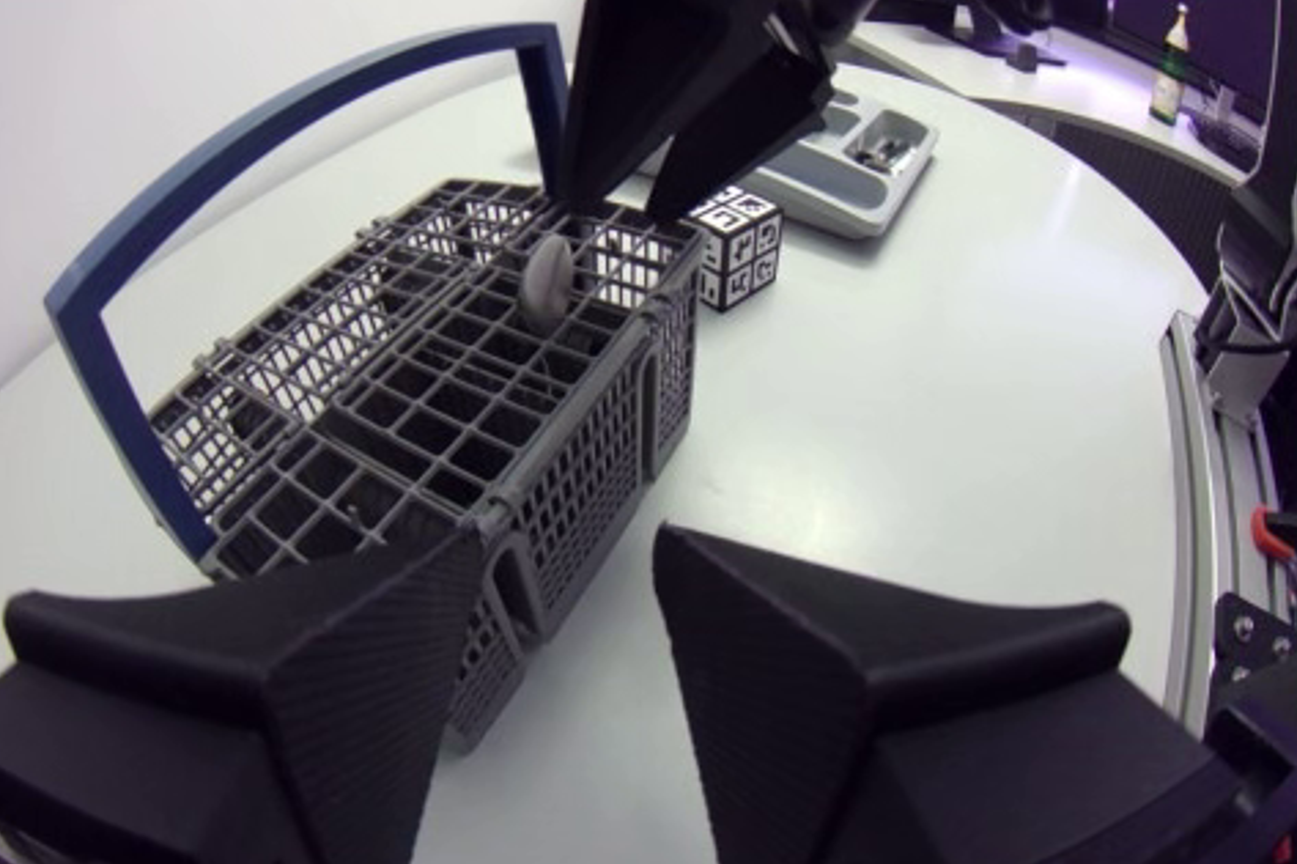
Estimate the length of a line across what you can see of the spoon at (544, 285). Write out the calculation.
True size: about 3.2 cm
Edge pixels: (535, 326), (558, 233)
Apparent size = sqrt((558 - 535)^2 + (326 - 233)^2) = 96 px
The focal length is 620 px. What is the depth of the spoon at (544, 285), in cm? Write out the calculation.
Depth = focal length * true size / apparent size = 620 * 3.2 / 96 = 20.7 cm
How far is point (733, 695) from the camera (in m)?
0.07
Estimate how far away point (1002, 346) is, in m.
0.35
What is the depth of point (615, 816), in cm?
19.5
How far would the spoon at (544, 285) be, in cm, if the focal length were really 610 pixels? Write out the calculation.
Depth = focal length * true size / apparent size = 610 * 3.2 / 96 = 20.3 cm
